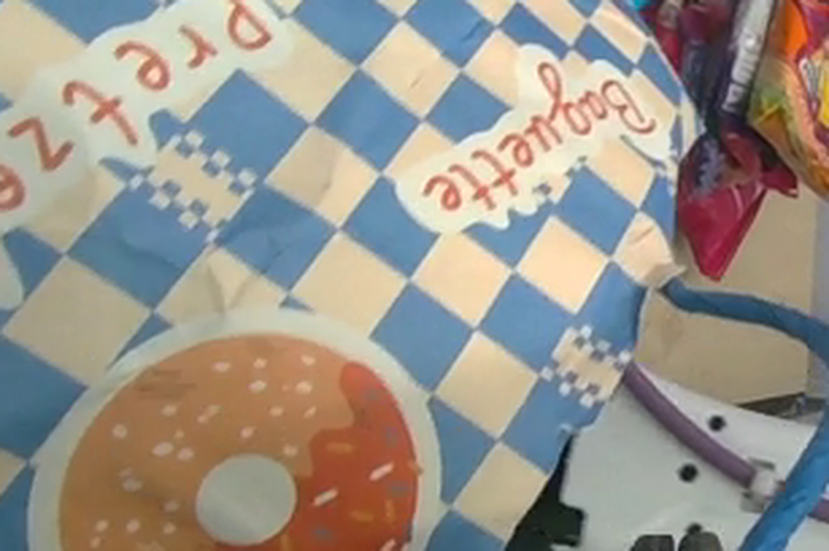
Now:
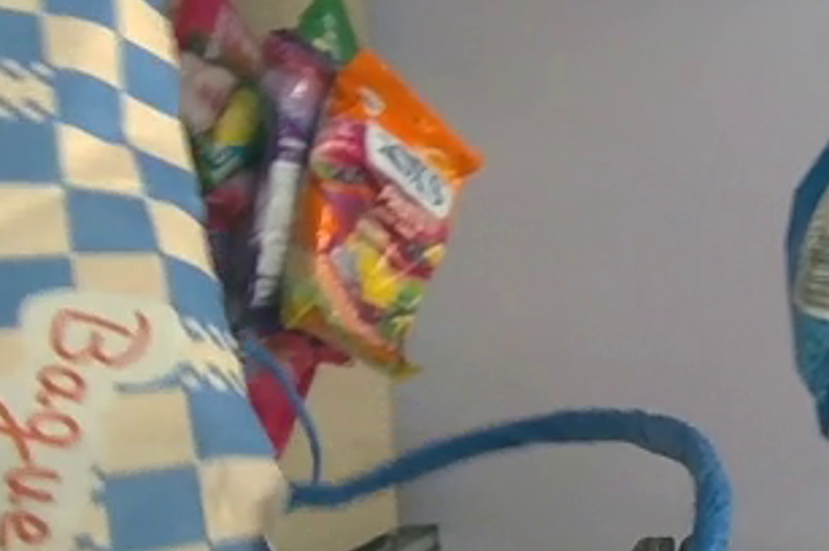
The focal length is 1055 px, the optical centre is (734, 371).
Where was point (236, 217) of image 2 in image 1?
[715, 28]
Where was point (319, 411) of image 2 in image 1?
[753, 258]
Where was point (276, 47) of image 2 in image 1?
out of view
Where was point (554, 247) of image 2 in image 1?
out of view
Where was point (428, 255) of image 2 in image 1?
out of view
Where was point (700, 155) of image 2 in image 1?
out of view
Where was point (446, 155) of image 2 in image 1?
out of view
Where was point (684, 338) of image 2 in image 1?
out of view
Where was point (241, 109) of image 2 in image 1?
out of view
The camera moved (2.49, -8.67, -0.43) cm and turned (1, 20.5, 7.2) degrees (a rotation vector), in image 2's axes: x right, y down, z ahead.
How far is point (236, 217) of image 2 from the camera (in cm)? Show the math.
Match in image 1: (715, 28)
Lens distortion: small
Without the rotation = (715, 28) rotated by (-1, -20.5, -7.2) degrees = (273, 52)
Parallax in y = 52 − 217 = -165 px
Pixels from centre = 52 − 371 = -319 px
Depth = (focal length × move down − pixels from centre × move ahead) / parallax = (1055 × (-8.67) − (-319) × (-0.43)) / (-165) = (-9146.85 − 137.17) / (-165) = -9284.02 / (-165) = 56.3 cm
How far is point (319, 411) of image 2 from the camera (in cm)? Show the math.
Match in image 1: (753, 258)
Lens distortion: small
Without the rotation = (753, 258) rotated by (-1, -20.5, -7.2) degrees = (348, 294)
Parallax in y = 294 − 411 = -117 px
Pixels from centre = 294 − 371 = -77 px
Depth = (focal length × move down − pixels from centre × move ahead) / parallax = (1055 × (-8.67) − (-77) × (-0.43)) / (-117) = (-9146.85 − 33.11) / (-117) = -9179.96 / (-117) = 78.5 cm
